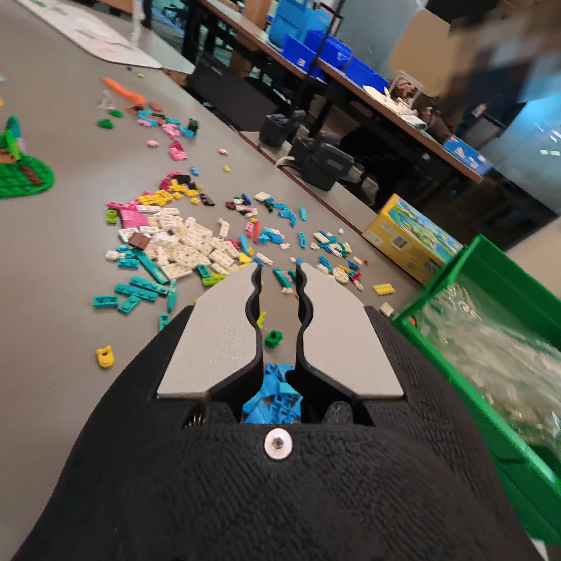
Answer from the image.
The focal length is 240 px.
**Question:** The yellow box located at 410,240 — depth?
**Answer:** 17.4 inches

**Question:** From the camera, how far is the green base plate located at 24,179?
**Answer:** 8.4 inches

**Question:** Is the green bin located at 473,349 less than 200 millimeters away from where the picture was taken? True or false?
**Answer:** false

